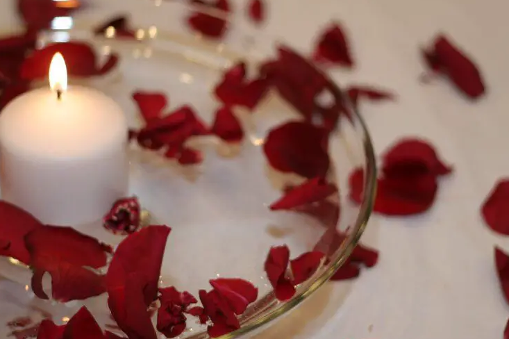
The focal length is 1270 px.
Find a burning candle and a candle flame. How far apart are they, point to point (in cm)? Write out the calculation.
Burning candle: at (63, 151), depth ≈ 52.7 cm
Candle flame: at (57, 74), depth ≈ 53.6 cm
Difference across the image ≈ 3.3 cm
Depth difference = 53.6 - 52.7 = 0.9 cm
Total distance = sqrt(difference across the image^2 + depth difference^2) = sqrt(3.3^2 + 0.9^2) = 3.4 cm
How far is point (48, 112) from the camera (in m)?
0.54
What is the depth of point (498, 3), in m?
0.71
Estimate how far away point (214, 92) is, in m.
0.63
